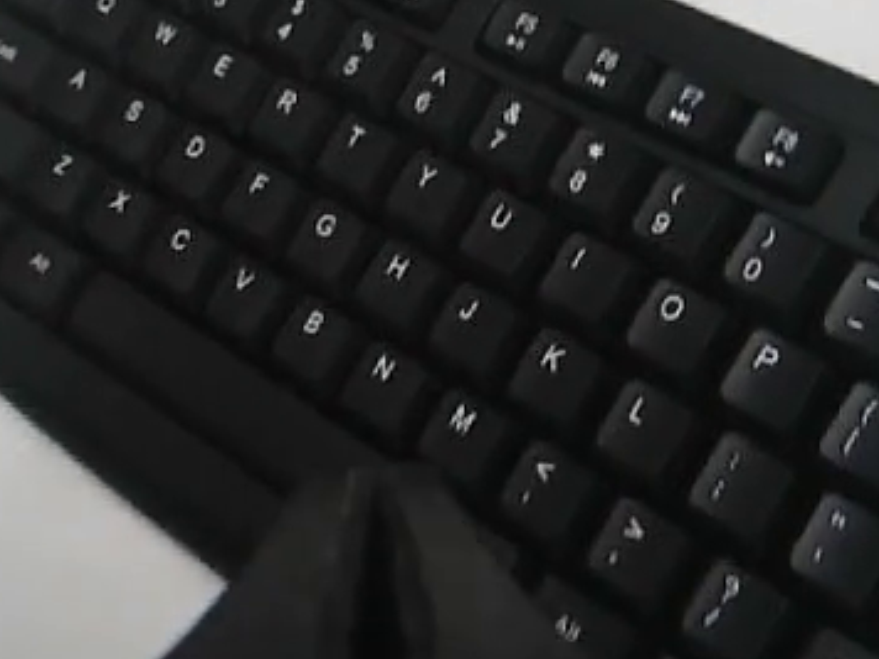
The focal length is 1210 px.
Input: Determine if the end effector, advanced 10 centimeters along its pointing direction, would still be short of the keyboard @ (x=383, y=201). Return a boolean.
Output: true
